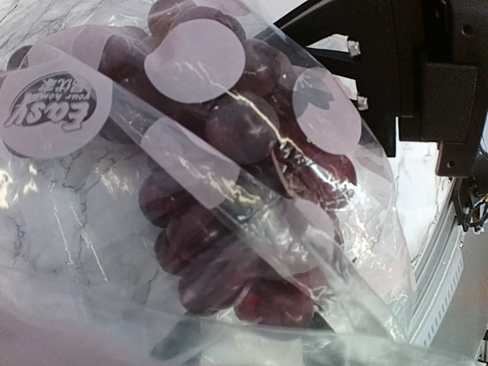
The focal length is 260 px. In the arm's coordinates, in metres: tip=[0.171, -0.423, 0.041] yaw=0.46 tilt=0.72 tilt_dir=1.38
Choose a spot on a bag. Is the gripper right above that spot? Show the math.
Bag: pixel (130, 213)
Where the gripper would land: (222, 301)
Offset right in the image ≈ -0.044 m
Offset up in the image ≈ 0.044 m
Image right, in the arm's axes = (cos(yaw), sin(yaw)) = (cos(0.46), sin(0.46)) = (0.896, 0.444)
Image up, in the arm's axes = (-sin(yaw), cos(yaw)) = (-0.444, 0.896)
Move = offset right × image right + offset up × image up = -0.044 × (0.896, 0.444) + 0.044 × (-0.444, 0.896) = (-0.059, 0.020) m
Target = tip + move = (0.171, -0.423) + (-0.059, 0.020) = (0.112, -0.403) m
Distance to move = √((-0.059)² + 0.020²) = 0.062 m
Lined up (within 0.02 m)? 0.062 ≥ 0.02, so no
